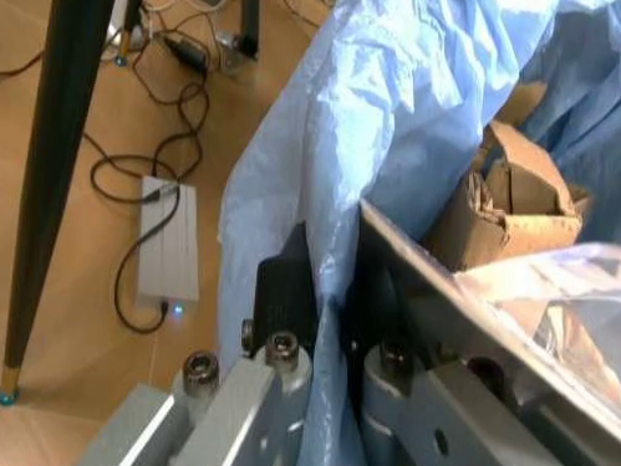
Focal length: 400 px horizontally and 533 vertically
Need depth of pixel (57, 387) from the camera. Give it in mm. around 684 millimeters
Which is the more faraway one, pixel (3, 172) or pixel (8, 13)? pixel (8, 13)
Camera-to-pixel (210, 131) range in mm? around 1169 millimeters
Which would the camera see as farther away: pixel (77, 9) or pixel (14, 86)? pixel (14, 86)
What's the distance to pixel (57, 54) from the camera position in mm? around 335 millimeters
